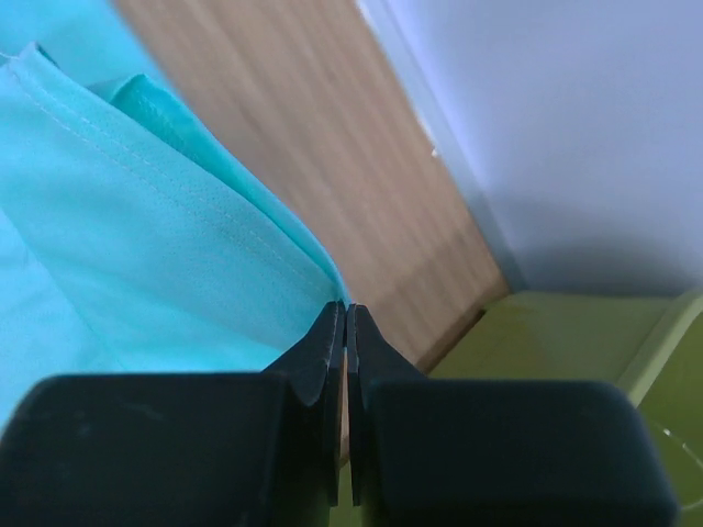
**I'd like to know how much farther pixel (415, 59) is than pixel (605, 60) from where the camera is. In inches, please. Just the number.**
3.3

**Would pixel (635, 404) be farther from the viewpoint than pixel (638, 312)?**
No

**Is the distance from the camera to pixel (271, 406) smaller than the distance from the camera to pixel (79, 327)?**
Yes

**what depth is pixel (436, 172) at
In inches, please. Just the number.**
14.1

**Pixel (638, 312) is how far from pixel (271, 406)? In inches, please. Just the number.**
12.1

